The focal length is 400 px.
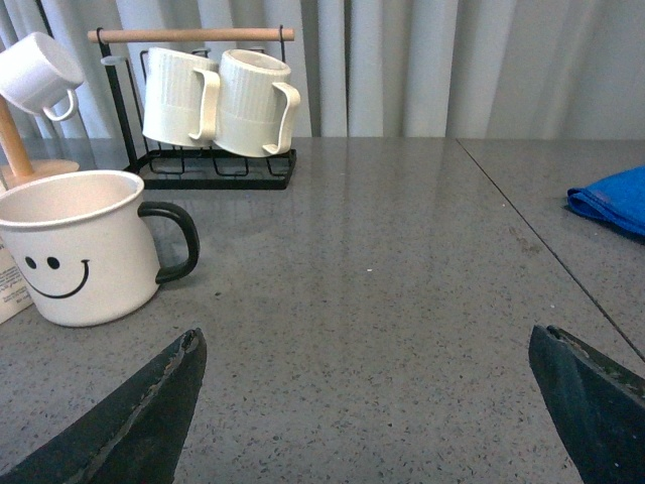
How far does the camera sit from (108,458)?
0.206 feet

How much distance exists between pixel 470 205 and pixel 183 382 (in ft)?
1.408

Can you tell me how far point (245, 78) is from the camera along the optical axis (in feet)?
1.351

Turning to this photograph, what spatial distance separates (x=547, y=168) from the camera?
0.564m

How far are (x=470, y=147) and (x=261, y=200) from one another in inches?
14.87

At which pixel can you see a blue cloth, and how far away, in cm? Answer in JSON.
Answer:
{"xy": [614, 200], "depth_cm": 40.7}

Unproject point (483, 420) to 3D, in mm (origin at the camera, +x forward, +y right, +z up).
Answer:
(217, 87, -95)

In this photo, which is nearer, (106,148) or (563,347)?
(563,347)

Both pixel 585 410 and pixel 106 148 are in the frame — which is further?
pixel 106 148

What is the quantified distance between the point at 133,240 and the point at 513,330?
0.893 ft

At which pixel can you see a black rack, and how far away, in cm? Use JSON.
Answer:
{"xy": [217, 171], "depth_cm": 55.4}

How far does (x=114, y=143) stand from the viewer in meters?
0.712

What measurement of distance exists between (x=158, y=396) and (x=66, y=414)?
0.639 ft

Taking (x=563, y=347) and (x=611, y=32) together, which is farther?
(x=611, y=32)

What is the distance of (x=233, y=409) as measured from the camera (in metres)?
0.224

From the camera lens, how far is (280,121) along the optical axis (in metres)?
0.449

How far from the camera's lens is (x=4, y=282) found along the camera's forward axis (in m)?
0.283

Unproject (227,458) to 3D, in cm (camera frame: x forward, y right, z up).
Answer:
(20.0, -4.8, -10.6)

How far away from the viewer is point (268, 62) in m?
0.450
